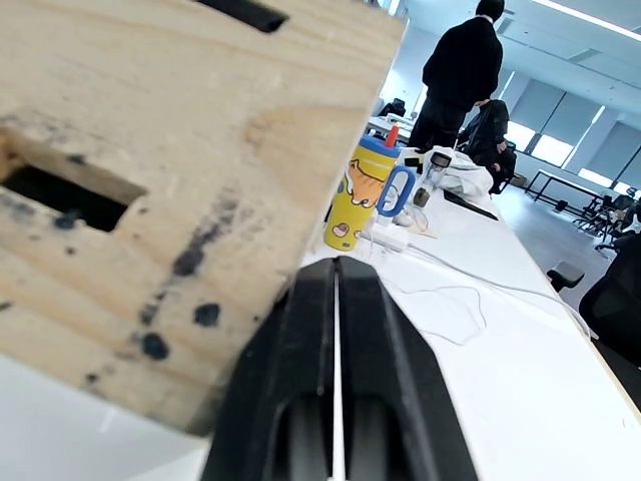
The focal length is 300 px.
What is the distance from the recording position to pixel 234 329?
69 mm

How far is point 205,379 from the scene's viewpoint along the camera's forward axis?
0.217 ft

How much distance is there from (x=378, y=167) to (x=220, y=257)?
1.576 feet

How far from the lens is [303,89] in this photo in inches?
3.98

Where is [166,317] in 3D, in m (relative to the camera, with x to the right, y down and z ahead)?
(-0.036, 0.014, 0.070)

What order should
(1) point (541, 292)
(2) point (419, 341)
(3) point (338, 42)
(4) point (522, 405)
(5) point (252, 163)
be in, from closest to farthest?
1. (2) point (419, 341)
2. (5) point (252, 163)
3. (3) point (338, 42)
4. (4) point (522, 405)
5. (1) point (541, 292)

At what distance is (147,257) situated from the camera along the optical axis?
0.240 feet

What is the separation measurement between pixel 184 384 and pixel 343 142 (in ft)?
0.258

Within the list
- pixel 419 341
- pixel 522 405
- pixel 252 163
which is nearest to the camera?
pixel 419 341

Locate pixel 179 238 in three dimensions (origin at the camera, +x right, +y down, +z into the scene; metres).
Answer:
(-0.036, -0.004, 0.074)

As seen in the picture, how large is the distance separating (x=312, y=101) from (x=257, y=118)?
2.0 cm

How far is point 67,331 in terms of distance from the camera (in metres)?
0.068

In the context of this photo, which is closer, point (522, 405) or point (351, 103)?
point (351, 103)

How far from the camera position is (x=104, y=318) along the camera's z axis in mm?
70

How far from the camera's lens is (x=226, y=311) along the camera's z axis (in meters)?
0.070

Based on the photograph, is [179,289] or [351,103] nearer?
[179,289]

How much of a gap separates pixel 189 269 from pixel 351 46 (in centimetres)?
10.1

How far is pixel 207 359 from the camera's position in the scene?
6.7cm

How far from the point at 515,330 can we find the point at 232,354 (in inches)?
24.69

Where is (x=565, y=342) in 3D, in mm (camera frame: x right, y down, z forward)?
(458, 168, 583)

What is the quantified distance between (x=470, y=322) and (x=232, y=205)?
55.1 cm

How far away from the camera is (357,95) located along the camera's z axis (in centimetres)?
10.6

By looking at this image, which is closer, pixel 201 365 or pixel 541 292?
pixel 201 365
